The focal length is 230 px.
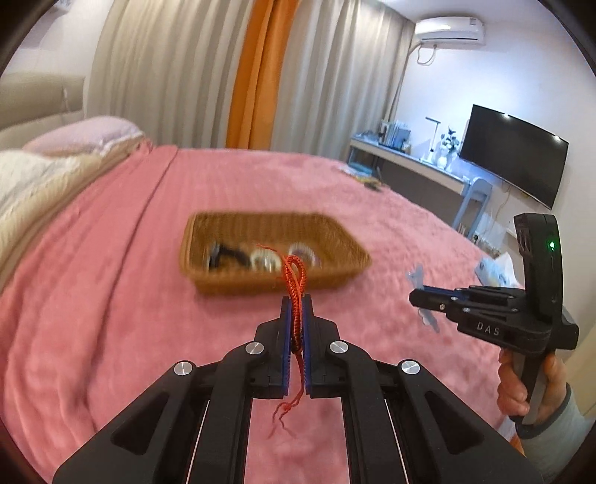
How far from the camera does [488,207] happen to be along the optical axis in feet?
4.546

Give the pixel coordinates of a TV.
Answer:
[514,156]

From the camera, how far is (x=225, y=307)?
0.294 metres

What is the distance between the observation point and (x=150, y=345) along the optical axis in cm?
21.1

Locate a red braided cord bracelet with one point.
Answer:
(295, 277)

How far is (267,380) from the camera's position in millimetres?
66

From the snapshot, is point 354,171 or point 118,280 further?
point 354,171

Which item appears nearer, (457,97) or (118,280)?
(118,280)

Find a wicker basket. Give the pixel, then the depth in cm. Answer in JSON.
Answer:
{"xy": [209, 238], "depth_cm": 40.6}

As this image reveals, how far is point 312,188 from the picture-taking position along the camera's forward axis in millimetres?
832

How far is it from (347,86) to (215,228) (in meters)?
2.231

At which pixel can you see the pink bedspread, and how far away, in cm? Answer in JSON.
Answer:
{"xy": [112, 283], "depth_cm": 25.9}

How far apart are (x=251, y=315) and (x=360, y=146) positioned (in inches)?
87.79

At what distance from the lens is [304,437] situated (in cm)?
16.3

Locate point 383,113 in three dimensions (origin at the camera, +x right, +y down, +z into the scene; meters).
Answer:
(0.975, -1.515, 2.171)

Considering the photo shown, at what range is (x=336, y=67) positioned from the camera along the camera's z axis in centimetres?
171.4

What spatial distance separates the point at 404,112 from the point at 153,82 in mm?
2511

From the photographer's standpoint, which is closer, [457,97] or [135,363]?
[135,363]

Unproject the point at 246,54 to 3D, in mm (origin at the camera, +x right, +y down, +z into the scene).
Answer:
(-433, -1635, 1401)

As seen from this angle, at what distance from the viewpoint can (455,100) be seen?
143.7cm

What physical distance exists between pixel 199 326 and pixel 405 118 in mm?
2691
